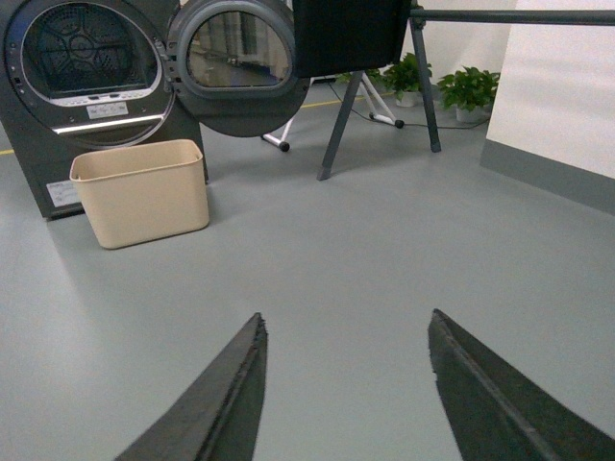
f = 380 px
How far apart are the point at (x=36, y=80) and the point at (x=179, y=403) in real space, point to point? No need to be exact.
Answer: The distance of the point at (x=36, y=80) from the point at (x=179, y=403) is about 142 cm.
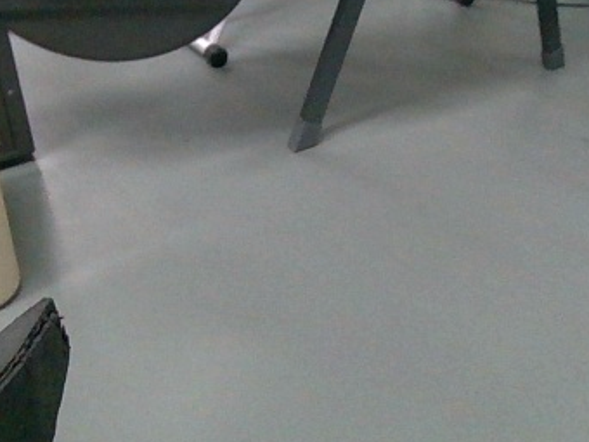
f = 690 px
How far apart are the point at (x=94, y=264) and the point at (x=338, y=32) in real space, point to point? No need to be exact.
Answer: The distance of the point at (x=94, y=264) from the point at (x=338, y=32) is about 58 cm.
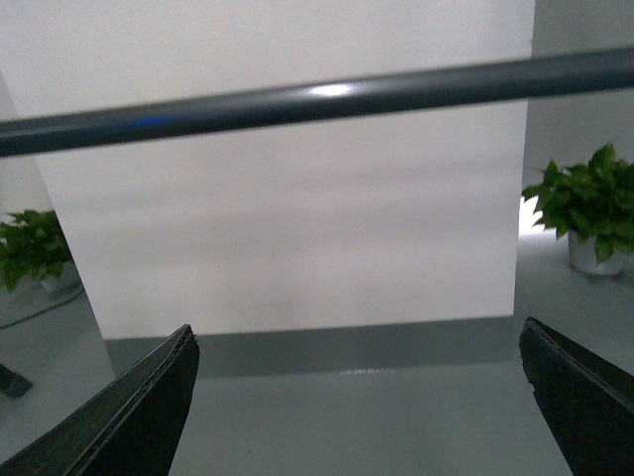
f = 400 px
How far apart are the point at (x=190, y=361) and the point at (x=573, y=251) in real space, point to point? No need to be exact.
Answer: The distance of the point at (x=190, y=361) from the point at (x=573, y=251) is about 138 cm.
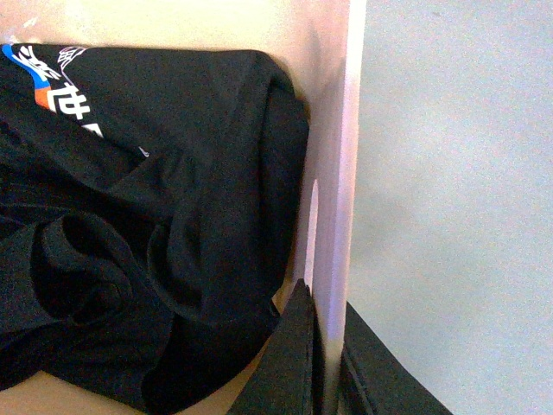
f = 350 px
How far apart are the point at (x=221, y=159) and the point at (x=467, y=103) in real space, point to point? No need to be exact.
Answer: The distance of the point at (x=221, y=159) from the point at (x=467, y=103) is about 30 cm.
